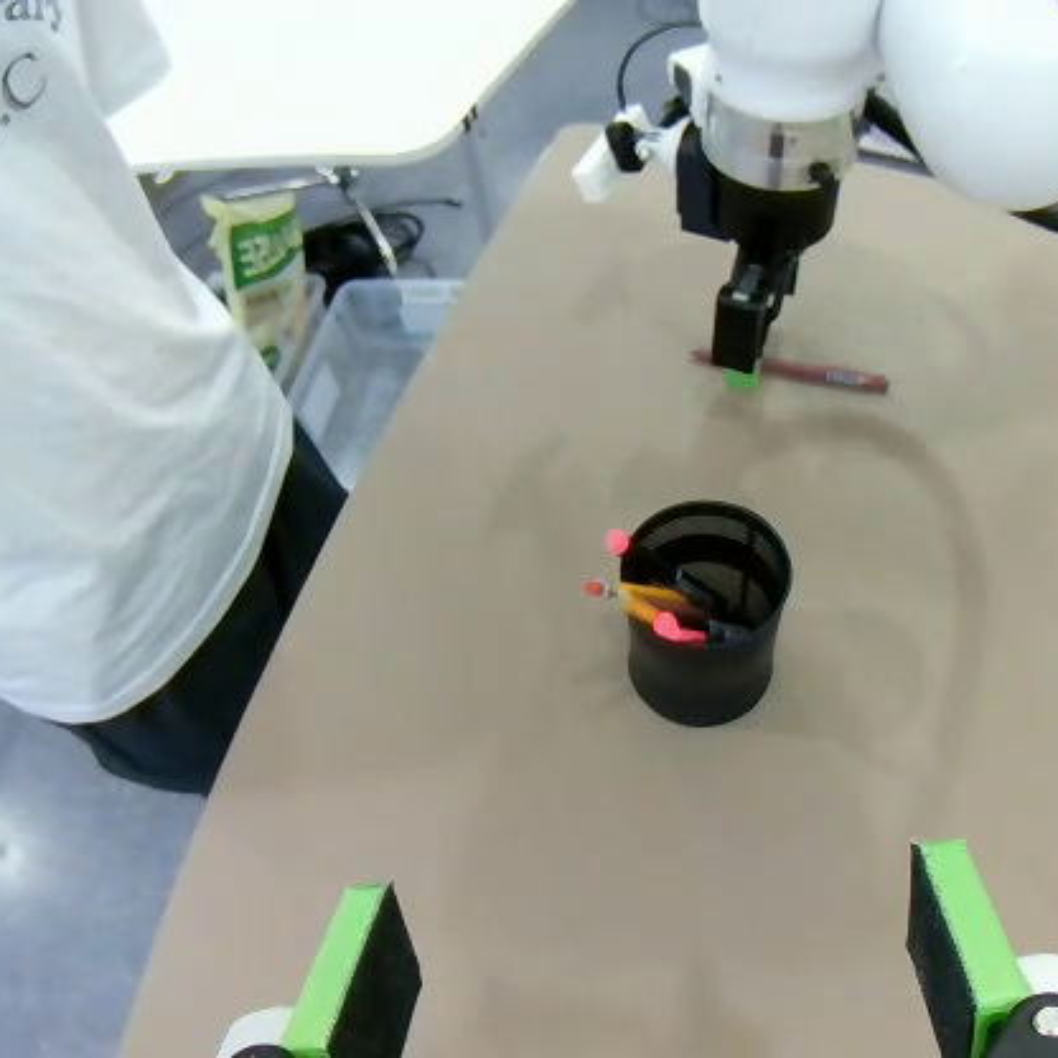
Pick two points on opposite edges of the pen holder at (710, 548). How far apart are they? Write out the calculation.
True span ≈ 12.1 cm
Opposite edges: (705, 502), (705, 726)
Span in the image = 726 - 502 = 224 px
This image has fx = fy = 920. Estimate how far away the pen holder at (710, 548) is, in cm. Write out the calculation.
Distance from the camera = focal length * true span / span in the image = 920 * 12.1 / 224 = 49.7 cm
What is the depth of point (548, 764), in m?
0.500
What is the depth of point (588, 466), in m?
0.593
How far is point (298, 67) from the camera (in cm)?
88.9
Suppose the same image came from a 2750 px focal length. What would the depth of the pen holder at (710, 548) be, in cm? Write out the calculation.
Distance from the camera = focal length * true span / span in the image = 2750 * 12.1 / 224 = 148.5 cm
